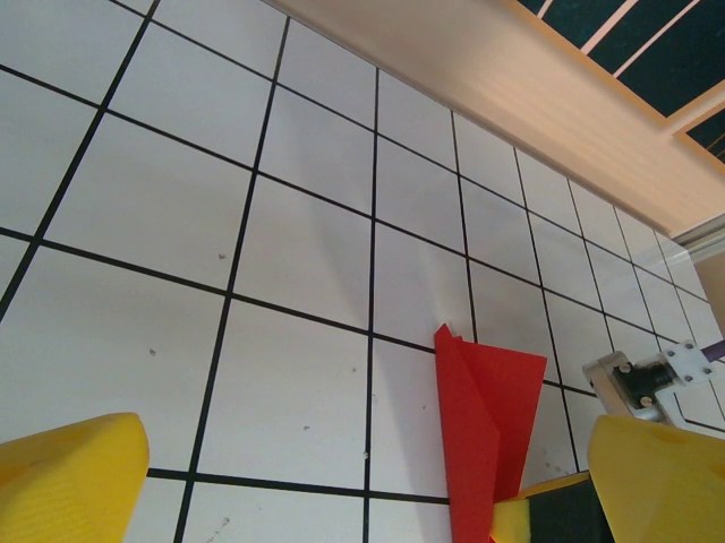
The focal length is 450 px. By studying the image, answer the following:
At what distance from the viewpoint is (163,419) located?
0.719 feet

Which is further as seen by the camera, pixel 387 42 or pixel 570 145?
pixel 570 145

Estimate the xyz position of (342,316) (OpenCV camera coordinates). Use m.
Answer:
(-0.012, 0.028, 0.303)

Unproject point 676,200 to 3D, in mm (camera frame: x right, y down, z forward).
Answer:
(484, -112, 679)

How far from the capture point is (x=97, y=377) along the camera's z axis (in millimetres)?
212

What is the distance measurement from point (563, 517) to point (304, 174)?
27.3 cm

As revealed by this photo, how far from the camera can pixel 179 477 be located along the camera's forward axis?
0.212 m

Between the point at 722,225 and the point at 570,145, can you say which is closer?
the point at 570,145

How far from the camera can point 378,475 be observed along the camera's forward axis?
26.6cm

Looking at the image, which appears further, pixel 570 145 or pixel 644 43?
pixel 570 145

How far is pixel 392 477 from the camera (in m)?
0.270

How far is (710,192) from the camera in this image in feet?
2.185

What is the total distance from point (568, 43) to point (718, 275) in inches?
19.40

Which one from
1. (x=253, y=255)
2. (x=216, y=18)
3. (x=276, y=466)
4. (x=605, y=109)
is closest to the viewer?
(x=276, y=466)

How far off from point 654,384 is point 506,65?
1.284ft

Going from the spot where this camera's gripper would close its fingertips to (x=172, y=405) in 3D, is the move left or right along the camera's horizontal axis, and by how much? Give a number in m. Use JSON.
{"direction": "left", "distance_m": 0.096}

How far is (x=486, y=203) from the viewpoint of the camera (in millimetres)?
460

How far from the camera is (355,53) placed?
45.6cm

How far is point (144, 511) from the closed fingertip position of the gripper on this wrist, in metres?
0.160

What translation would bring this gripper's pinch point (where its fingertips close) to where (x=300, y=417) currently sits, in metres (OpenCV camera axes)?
(-0.036, 0.048, 0.163)

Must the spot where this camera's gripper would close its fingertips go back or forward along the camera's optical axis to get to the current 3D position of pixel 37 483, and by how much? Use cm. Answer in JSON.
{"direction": "back", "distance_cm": 2.9}

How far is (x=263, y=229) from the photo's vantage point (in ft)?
0.985

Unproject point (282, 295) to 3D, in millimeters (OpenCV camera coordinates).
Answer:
(-49, 14, 285)

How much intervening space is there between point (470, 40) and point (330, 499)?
0.458 metres

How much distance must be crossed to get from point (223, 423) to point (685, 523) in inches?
8.21

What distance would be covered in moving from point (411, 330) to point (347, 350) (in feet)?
0.195

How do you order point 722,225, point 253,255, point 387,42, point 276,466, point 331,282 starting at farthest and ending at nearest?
1. point 722,225
2. point 387,42
3. point 331,282
4. point 253,255
5. point 276,466
